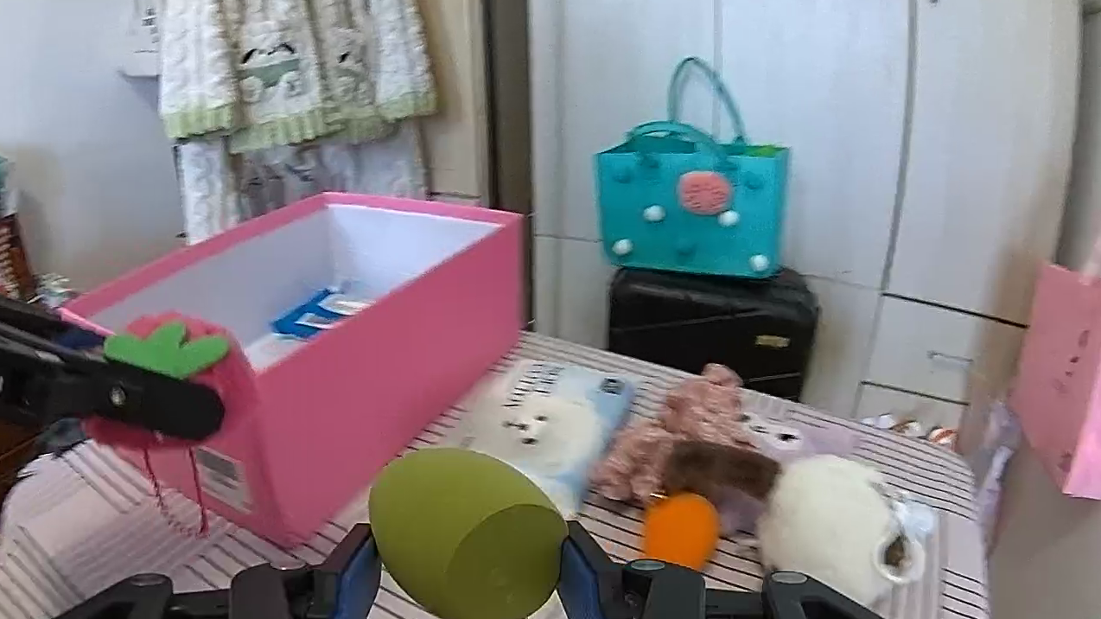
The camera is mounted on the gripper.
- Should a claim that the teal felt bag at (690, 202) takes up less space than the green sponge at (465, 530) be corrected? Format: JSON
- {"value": "yes"}
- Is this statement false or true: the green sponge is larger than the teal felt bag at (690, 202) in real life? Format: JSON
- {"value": "false"}
